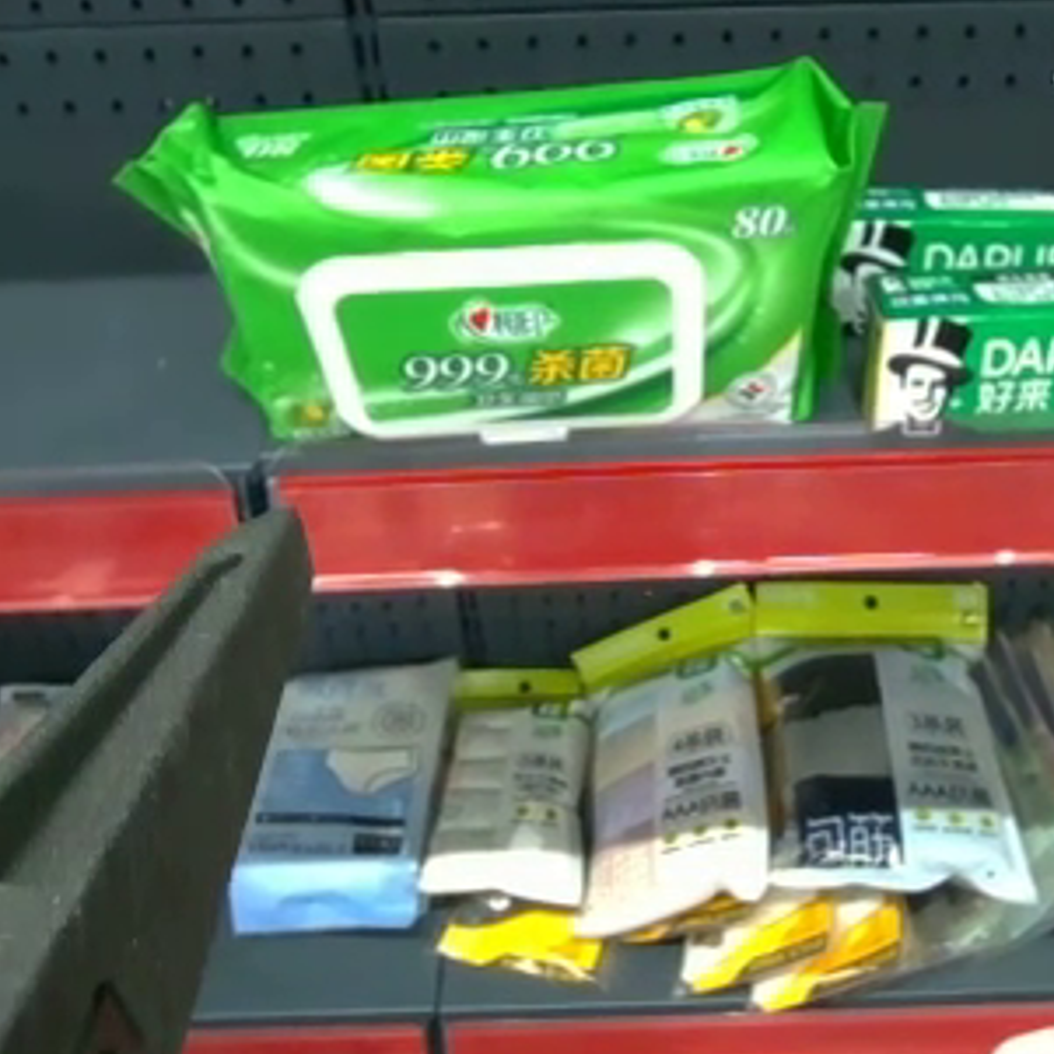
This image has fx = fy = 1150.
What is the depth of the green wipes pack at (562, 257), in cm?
33.4
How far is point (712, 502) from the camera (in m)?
0.396
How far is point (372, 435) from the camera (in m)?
0.376
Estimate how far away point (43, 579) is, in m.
0.397
